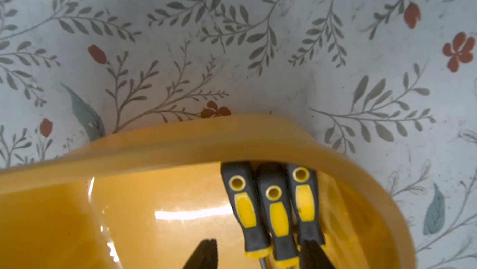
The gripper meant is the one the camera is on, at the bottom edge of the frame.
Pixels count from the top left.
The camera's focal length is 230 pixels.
- how far left or right do the fingers have to go to be in line with the slim black-and-yellow-handled steel file at pixel (302, 176)
(Unit: inches) Answer in JSON. Count right as positive.
- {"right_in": 0.8}
- For the tool to point directly at the slim black-and-yellow-handled steel file at pixel (302, 176), does it move up or down in the camera picture? Answer in JSON.
- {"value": "up"}
- if the hand moves 0.5 in straight ahead, does it still fall short of the slim black-and-yellow-handled steel file at pixel (302, 176)
Answer in JSON.
- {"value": true}
